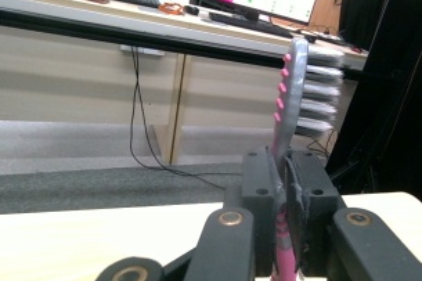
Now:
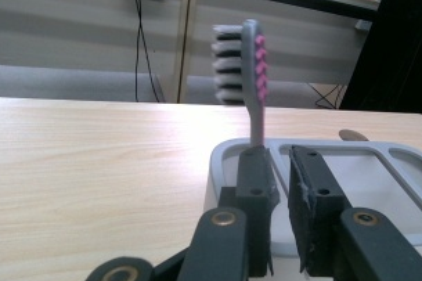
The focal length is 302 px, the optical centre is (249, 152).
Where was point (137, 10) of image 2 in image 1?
[134, 67]
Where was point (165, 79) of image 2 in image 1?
[159, 129]
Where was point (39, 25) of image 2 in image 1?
[39, 83]
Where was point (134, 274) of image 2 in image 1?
on the gripper
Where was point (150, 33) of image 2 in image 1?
[146, 88]
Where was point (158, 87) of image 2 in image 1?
[152, 137]
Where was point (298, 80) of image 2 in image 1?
hidden
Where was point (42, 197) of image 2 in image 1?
out of view
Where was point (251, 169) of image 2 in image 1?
on the gripper
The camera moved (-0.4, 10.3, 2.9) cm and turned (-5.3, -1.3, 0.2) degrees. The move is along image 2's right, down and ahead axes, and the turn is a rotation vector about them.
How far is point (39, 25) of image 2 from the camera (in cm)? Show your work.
In image 1: (39, 83)
Lens distortion: small
With the camera's turn undone = (39, 83) rotated by (5.3, 1.3, -0.2) degrees = (44, 55)
Disparity in y = 55 - 25 = 30 px
Pixels from centre = 55 - 152 = -97 px
Depth = (focal length * move down - pixels from centre * move ahead) / disparity = (302 * 10.3 - (-97) * 2.9) / 30 = (3110.6 - (-281.3)) / 30 = 3391.9 / 30 = 113.1 cm
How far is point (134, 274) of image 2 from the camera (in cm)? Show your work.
In image 1: it moves with the camera, so can't triangulate
Depth: about 5.5 cm
